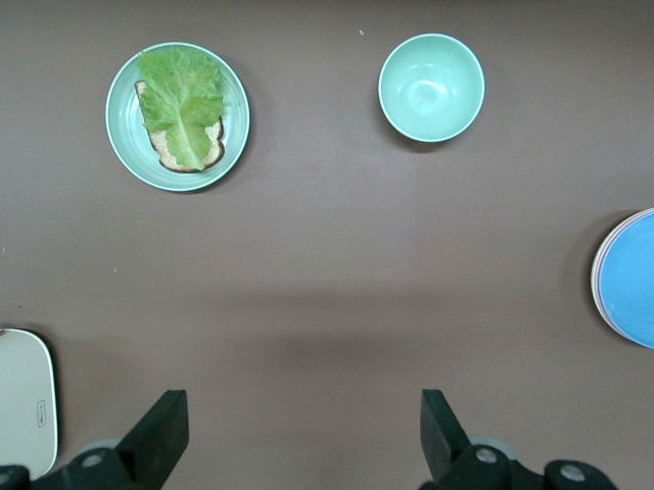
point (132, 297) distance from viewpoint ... 592 millimeters.
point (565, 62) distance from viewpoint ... 542 millimeters.
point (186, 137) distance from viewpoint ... 530 millimeters.
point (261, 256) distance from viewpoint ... 579 millimeters.
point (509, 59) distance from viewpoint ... 544 millimeters.
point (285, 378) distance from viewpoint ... 595 millimeters.
